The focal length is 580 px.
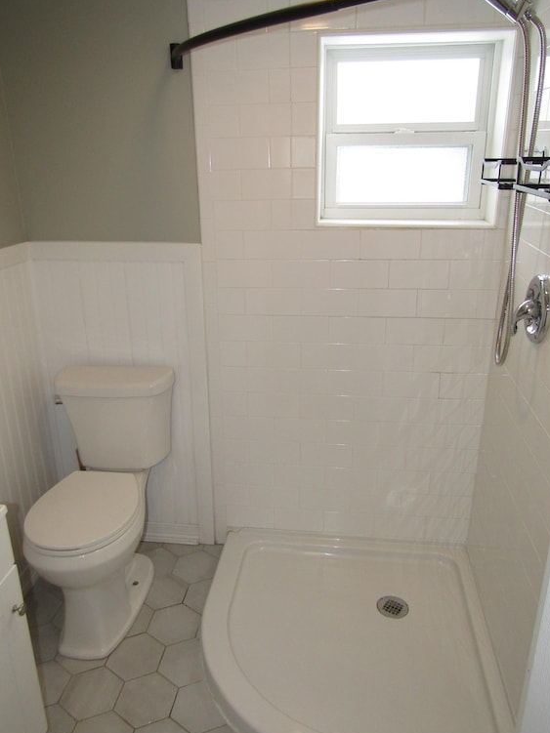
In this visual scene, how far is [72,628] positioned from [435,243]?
188 cm

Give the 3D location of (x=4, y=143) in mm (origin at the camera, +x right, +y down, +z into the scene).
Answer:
(-997, -820, 2116)

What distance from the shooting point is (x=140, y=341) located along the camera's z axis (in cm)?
234

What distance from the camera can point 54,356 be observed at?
2405 millimetres

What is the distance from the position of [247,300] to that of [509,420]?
1029 mm

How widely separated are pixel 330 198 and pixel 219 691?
5.85 feet

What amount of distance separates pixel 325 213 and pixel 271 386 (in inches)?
28.1

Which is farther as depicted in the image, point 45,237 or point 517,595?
point 45,237

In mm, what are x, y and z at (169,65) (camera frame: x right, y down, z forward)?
(-367, -1047, 2010)

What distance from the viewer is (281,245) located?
2152 mm

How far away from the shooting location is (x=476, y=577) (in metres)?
2.24

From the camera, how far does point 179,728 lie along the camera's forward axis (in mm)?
1770

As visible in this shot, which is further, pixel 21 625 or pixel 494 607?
pixel 494 607

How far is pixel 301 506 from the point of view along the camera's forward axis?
2.49 meters

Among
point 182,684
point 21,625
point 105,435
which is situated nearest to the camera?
point 21,625

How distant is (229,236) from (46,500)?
1.16 metres

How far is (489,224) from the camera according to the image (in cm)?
205

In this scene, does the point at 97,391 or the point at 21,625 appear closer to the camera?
the point at 21,625

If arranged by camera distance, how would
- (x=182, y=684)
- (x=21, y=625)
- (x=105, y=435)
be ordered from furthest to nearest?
1. (x=105, y=435)
2. (x=182, y=684)
3. (x=21, y=625)

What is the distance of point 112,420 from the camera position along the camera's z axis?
2240 millimetres

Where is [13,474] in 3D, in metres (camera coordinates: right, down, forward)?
(-1.01, 0.42, 2.22)

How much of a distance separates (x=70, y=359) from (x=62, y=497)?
0.61 metres

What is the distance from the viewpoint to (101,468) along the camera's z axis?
234 centimetres
